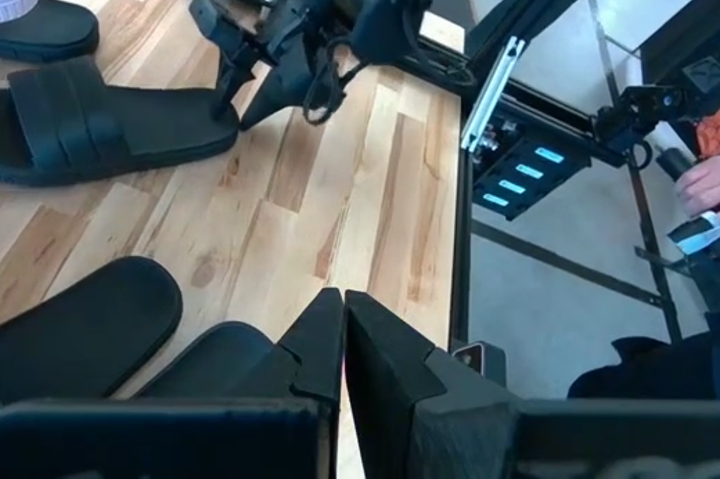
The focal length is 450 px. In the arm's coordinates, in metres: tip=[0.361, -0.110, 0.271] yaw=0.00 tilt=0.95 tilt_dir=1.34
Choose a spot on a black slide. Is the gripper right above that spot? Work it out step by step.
Black slide: at (64, 130)
Where the gripper would land: (207, 451)
Gap right in the picture ≈ -0.157 m
Gap up in the picture ≈ 0.233 m
Picture right, in the arm's axes = (cos(yaw), sin(yaw)) = (cos(0.00), sin(0.00)) = (1.000, 0.000)
Picture up, in the arm's axes = (-sin(yaw), cos(yaw)) = (0.000, 1.000)
Move = gap right * picture right + gap up * picture up = -0.157 * (1.000, 0.000) + 0.233 * (0.000, 1.000) = (-0.157, 0.233) m
Target = tip + move = (0.361, -0.110) + (-0.157, 0.233) = (0.204, 0.123) m
Length of the move = sqrt((-0.157)^2 + 0.233^2) = 0.281 m
Lined up (within 0.02 m)? 0.281 >= 0.02, so no
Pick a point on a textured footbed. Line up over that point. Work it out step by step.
Textured footbed: at (175, 134)
Where the gripper would land: (207, 451)
Gap right in the picture ≈ -0.071 m
Gap up in the picture ≈ 0.278 m
Picture right, in the arm's axes = (cos(yaw), sin(yaw)) = (cos(0.00), sin(0.00)) = (1.000, 0.000)
Picture up, in the arm's axes = (-sin(yaw), cos(yaw)) = (0.000, 1.000)
Move = gap right * picture right + gap up * picture up = -0.071 * (1.000, 0.000) + 0.278 * (0.000, 1.000) = (-0.071, 0.278) m
Target = tip + move = (0.361, -0.110) + (-0.071, 0.278) = (0.290, 0.168) m
Length of the move = sqrt((-0.071)^2 + 0.278^2) = 0.287 m
Lined up to begin with (within 0.02 m)? 0.287 >= 0.02, so no
